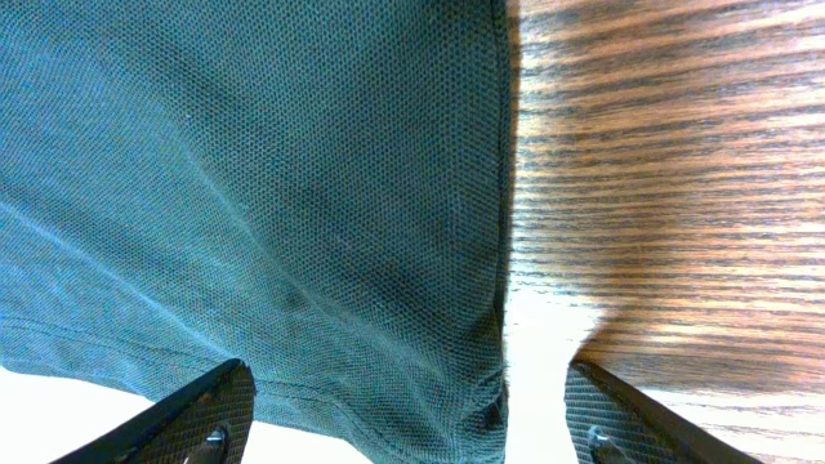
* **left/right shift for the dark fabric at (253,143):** left by 0.032 m
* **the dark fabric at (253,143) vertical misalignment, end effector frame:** up by 0.052 m
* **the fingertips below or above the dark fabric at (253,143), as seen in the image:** below
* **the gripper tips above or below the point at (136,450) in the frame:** above
